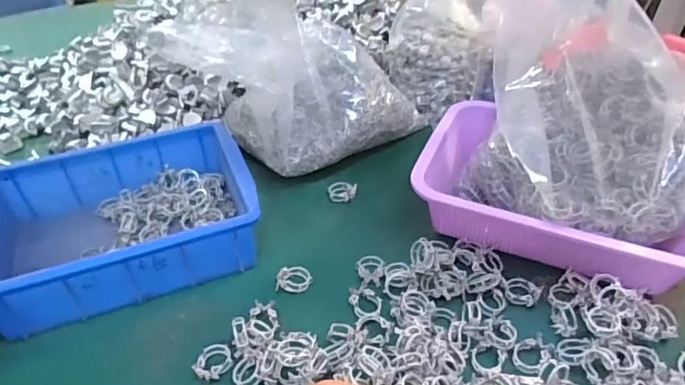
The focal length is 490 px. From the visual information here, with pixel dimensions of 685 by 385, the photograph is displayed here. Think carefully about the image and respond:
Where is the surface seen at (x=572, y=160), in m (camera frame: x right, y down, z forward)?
(0.209, -0.029, 0.449)

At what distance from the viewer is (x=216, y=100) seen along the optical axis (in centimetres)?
64.0

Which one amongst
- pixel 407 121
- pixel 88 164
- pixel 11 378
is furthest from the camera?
pixel 407 121

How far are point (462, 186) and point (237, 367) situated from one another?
0.979 feet

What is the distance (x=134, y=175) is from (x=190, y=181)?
0.059 metres

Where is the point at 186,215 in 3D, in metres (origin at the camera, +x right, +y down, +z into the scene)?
(-0.161, 0.024, 0.510)

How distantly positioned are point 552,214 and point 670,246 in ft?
0.436

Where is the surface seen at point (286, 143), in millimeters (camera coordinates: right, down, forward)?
(-63, -55, 549)

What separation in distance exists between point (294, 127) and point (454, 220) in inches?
8.24

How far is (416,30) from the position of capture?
0.693m

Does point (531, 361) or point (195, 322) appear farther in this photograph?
point (195, 322)

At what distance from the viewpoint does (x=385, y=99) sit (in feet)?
1.930

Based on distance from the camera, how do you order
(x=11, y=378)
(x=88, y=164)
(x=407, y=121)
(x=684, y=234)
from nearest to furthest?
(x=11, y=378)
(x=684, y=234)
(x=88, y=164)
(x=407, y=121)

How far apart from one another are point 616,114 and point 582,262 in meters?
0.137

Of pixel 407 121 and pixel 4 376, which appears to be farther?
pixel 407 121

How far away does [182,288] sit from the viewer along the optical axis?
0.468m

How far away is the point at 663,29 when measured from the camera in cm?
66.8

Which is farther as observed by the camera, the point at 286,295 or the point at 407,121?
the point at 407,121

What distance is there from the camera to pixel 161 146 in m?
0.541

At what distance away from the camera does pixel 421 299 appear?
0.432m

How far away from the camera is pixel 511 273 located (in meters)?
0.476

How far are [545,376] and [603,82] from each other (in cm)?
27.3

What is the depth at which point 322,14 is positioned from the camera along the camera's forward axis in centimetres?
78.5
